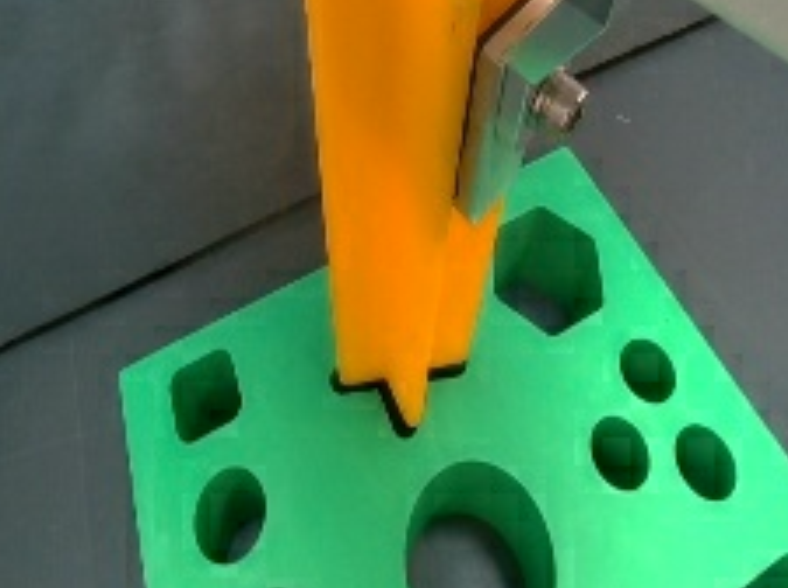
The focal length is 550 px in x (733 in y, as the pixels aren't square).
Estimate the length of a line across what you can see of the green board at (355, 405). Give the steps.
Physical span: about 24.8 cm
Opposite edges: (124, 405), (747, 405)
Apparent span = 747 - 124 = 623 px
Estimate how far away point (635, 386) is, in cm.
24.2
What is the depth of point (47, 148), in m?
0.28
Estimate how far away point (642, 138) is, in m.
0.35
